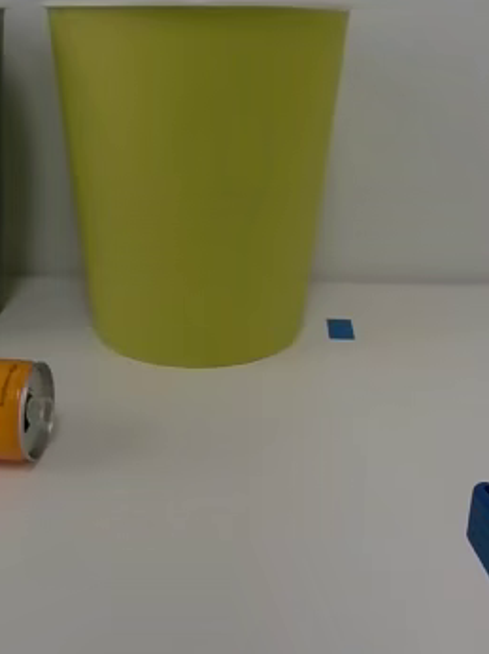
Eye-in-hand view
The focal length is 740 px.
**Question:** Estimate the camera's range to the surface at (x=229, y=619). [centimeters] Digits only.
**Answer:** 29.8

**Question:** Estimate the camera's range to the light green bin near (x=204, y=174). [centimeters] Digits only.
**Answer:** 44.3

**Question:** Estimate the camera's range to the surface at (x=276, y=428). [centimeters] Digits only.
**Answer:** 43.2

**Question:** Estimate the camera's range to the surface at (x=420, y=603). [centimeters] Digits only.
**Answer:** 31.1

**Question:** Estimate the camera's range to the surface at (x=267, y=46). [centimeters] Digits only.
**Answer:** 41.4

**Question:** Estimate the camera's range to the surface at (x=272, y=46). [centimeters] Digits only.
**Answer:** 41.6

